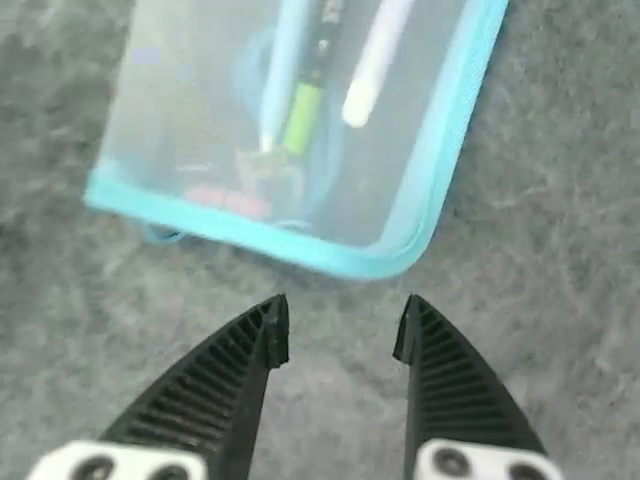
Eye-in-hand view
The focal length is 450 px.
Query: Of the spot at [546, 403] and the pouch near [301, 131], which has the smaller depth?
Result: The pouch near [301, 131], by the look of it.
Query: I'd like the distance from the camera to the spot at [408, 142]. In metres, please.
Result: About 0.196 metres.
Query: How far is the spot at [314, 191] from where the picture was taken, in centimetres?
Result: Depth: 19.8 centimetres.
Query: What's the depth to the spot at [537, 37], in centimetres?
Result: Looks like 19.0 centimetres.
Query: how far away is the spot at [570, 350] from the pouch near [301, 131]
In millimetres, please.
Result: It's about 166 millimetres.
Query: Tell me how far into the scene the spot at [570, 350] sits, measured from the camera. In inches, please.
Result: That's 8.7 inches.
